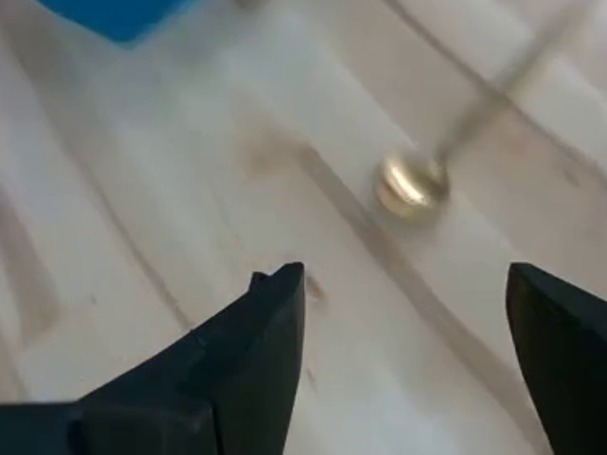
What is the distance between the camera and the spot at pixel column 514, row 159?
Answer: The depth is 10 inches.
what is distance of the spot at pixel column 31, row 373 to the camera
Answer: It's about 13 inches away.
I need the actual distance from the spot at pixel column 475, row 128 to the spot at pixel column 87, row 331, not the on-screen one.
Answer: The distance is about 10 inches.
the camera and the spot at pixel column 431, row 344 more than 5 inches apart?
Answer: yes
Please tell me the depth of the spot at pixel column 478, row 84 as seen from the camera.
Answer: Around 11 inches.
